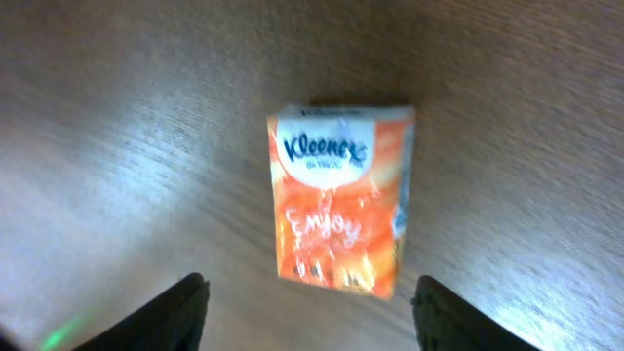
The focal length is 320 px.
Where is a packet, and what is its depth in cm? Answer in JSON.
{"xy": [341, 147], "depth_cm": 11.0}
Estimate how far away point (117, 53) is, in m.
0.172
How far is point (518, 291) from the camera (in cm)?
13.4
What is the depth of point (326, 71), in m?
0.135
